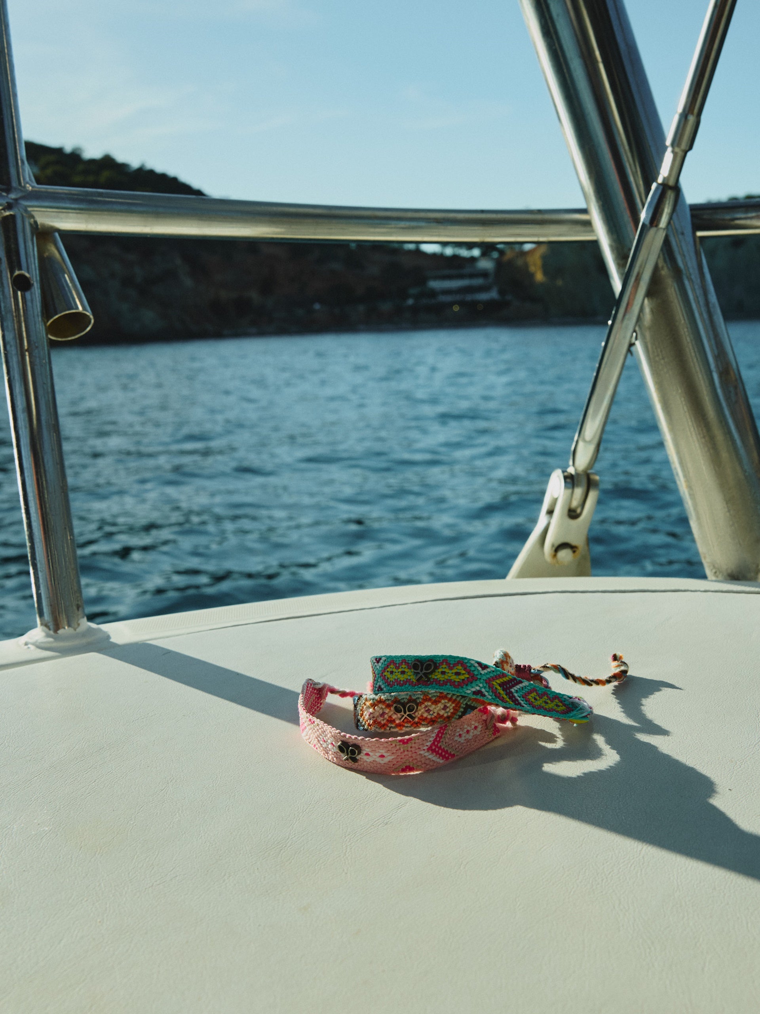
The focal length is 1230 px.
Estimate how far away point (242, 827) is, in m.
0.366
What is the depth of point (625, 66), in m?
0.550
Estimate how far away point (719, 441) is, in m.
0.568
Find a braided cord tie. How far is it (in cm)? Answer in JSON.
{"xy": [588, 681], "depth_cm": 43.6}
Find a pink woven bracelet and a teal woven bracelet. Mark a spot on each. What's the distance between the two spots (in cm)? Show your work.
Pink woven bracelet: pixel (397, 746), depth: about 38.7 cm
Teal woven bracelet: pixel (485, 683), depth: about 40.2 cm
Difference in the image plane: about 3.4 cm
Depth difference = 40.2 - 38.7 = 1.5 cm
Distance = sqrt(difference in the image plane^2 + depth difference^2) = sqrt(3.4^2 + 1.5^2) = 3.7 cm
